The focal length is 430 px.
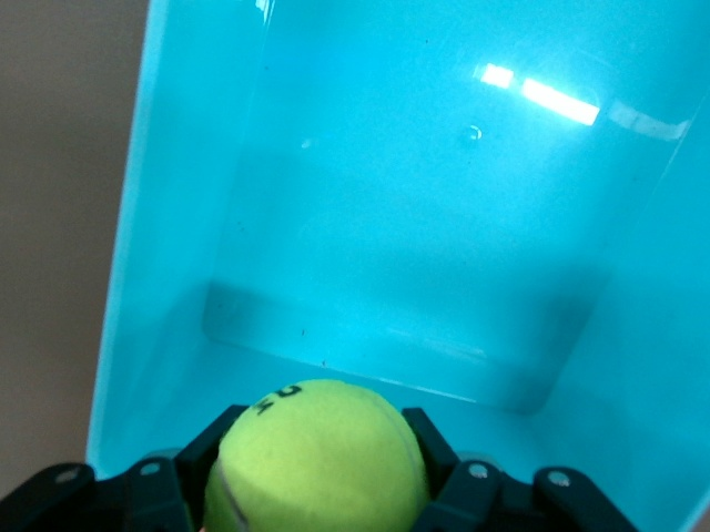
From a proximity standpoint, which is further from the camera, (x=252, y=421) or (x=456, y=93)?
(x=456, y=93)

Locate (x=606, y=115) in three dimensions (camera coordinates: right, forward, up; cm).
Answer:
(13.0, 22.2, 7.9)

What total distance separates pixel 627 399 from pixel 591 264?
3.02 inches

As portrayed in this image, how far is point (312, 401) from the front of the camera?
0.12 m

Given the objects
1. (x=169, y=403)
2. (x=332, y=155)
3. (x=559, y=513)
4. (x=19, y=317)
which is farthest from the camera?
(x=19, y=317)

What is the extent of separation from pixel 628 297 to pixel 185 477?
229 mm

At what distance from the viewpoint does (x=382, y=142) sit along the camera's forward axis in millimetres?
220

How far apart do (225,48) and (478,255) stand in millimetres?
163

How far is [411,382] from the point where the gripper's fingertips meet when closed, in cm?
11.2

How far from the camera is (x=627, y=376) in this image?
0.22 meters

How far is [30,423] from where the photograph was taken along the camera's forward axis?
0.867 feet

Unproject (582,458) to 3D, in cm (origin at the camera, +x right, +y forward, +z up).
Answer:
(12.1, 22.9, -10.3)

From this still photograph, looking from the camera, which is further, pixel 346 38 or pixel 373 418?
pixel 346 38

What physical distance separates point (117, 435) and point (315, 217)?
133 mm

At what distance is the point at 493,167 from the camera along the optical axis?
0.747ft

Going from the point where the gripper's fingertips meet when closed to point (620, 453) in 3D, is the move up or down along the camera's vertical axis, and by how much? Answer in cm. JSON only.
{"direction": "down", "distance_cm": 3.2}

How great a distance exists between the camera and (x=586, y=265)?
0.816 feet

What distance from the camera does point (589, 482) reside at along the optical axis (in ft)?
0.34

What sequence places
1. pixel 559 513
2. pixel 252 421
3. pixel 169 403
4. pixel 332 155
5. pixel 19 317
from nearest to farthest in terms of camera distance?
pixel 559 513
pixel 252 421
pixel 169 403
pixel 332 155
pixel 19 317

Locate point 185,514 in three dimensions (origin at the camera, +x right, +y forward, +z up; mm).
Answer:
(-36, 89, -52)

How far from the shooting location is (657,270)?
0.716 ft

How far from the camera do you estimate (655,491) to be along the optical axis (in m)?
0.19

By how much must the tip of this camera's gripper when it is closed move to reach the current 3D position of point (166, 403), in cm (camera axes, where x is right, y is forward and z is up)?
(-7.7, 3.2, -0.3)

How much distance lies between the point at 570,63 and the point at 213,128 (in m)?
0.18

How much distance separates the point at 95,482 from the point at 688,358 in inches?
9.05

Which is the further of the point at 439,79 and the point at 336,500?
the point at 439,79

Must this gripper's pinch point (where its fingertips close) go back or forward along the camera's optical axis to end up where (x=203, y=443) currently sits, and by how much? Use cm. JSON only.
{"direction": "back", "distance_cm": 3.9}
